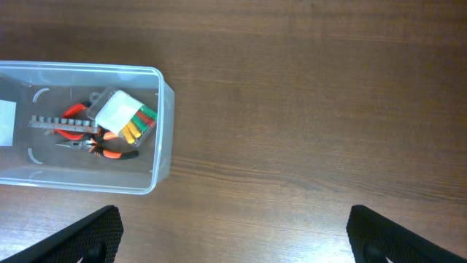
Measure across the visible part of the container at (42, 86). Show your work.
Actual span ≈ 18.8 cm
Edges: (81, 189), (88, 64)
Apparent span = √((88 − 81)² + (189 − 64)²) = 125 px
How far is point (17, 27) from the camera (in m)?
0.475
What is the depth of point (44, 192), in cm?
45.2
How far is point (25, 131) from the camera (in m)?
0.459
